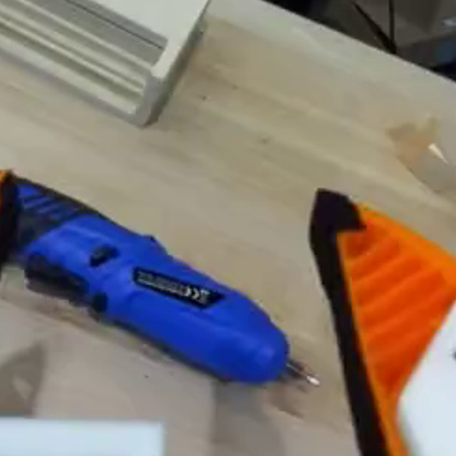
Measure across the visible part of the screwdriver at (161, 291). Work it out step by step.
True size: about 4.4 cm
Edge pixels: (140, 335), (176, 261)
Size in the image = sqrt((176 - 140)^2 + (335 - 261)^2) = 82 px
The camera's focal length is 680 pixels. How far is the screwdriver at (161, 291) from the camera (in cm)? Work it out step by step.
Distance from the camera = focal length * true size / size in the image = 680 * 4.4 / 82 = 36.5 cm
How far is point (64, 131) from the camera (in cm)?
44.7
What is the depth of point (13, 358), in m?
0.367
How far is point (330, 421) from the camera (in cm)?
39.2
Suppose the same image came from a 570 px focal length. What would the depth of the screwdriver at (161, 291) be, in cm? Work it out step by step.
Distance from the camera = focal length * true size / size in the image = 570 * 4.4 / 82 = 30.6 cm
